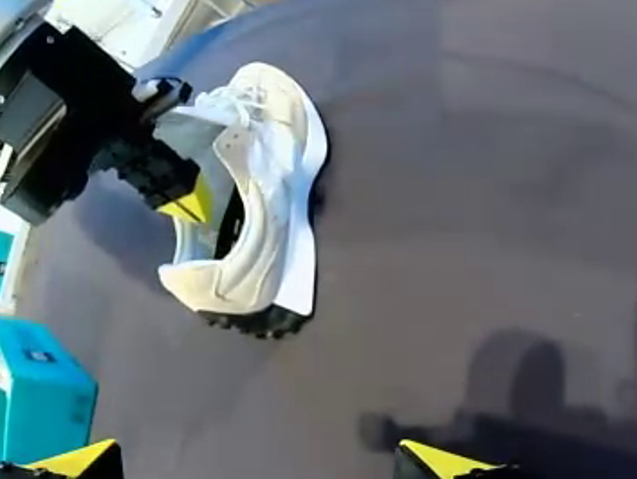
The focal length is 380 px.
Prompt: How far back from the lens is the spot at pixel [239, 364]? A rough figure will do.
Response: It's roughly 0.34 meters from the lens.

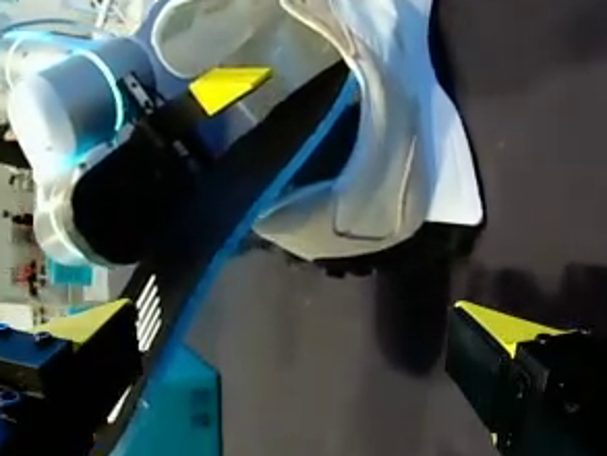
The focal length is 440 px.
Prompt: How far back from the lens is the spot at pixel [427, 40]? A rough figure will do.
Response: It's roughly 0.25 meters from the lens.

